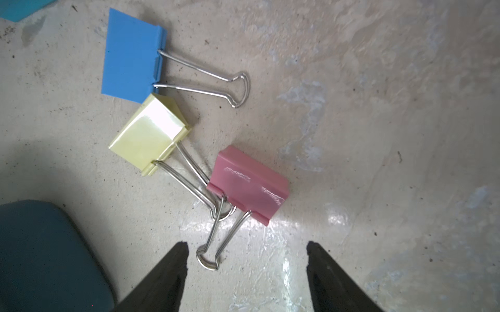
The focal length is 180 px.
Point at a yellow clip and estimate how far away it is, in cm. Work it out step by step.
Location: (157, 127)
Edges: (129, 162), (176, 104)
Size in the image = sqrt((176 - 129)^2 + (162 - 104)^2) = 75 px
Actual size: about 5.3 cm
Distance = focal length * actual size / size in the image = 180 * 5.3 / 75 = 12.7 cm
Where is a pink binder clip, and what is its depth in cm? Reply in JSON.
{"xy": [247, 184], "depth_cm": 11.8}
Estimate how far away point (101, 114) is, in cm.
15.0
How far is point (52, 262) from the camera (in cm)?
14.4
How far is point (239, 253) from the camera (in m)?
0.145
